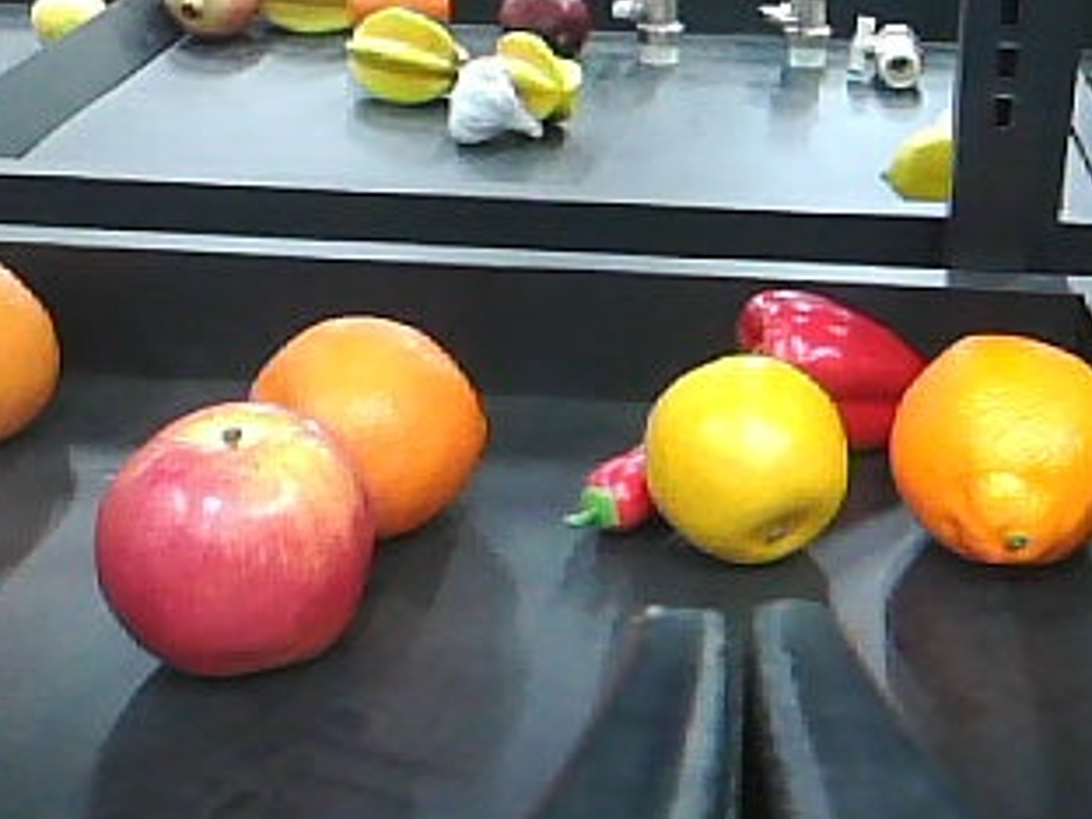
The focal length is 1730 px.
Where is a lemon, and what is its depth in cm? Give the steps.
Position in the image: (750, 456)
Endpoints: (747, 355), (747, 565)
Size in the image = 565 - 355 = 210 px
Actual size ≈ 8.5 cm
Distance from the camera = focal length × actual size / size in the image = 1730 × 8.5 / 210 = 70.0 cm
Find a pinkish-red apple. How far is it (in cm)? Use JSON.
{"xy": [236, 537], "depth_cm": 58.7}
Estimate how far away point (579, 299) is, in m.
0.850
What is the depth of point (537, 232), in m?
0.947
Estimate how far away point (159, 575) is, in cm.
58.7
